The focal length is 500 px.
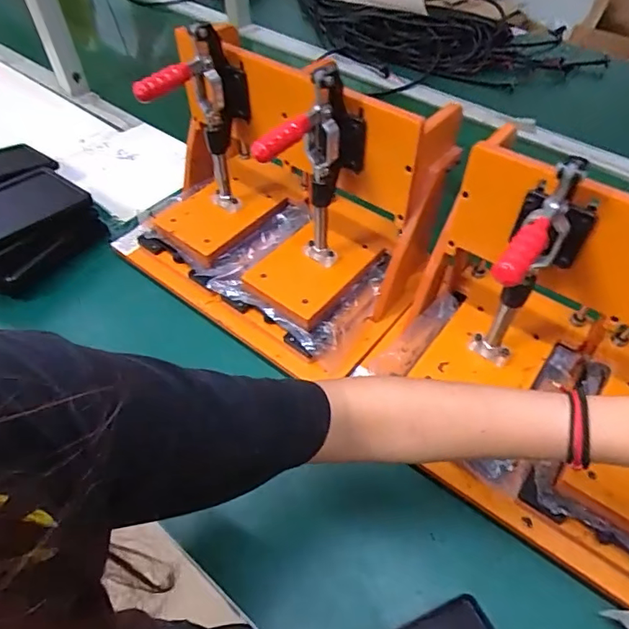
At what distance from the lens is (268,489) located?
1.581 feet

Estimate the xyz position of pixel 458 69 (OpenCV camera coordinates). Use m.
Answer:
(0.300, -0.511, 1.041)

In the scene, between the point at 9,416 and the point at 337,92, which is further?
the point at 337,92

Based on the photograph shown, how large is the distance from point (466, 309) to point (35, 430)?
453 mm

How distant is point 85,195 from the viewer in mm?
686

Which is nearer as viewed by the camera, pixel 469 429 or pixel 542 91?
pixel 469 429

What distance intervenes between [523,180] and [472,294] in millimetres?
165

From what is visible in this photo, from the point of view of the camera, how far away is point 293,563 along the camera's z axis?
45.8cm

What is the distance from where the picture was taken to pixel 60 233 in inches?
26.24

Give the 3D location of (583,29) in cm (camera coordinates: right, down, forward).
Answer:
(111.7, -118.4, 206.9)

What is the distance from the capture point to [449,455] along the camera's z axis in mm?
364

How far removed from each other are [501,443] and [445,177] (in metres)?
0.303

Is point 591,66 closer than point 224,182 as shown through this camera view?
No

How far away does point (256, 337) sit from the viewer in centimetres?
58.8

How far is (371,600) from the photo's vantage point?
1.448 feet

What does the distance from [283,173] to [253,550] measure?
49.5 cm

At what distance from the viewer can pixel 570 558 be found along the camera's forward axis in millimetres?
435

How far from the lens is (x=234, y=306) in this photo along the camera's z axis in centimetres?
59.5

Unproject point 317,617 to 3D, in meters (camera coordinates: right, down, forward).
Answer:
(0.003, 0.265, 0.435)

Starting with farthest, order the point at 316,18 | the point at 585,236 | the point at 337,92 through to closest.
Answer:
the point at 316,18 → the point at 337,92 → the point at 585,236

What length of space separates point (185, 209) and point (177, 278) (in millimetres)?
93

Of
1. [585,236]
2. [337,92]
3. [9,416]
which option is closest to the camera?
[9,416]

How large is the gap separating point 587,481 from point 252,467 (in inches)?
11.66
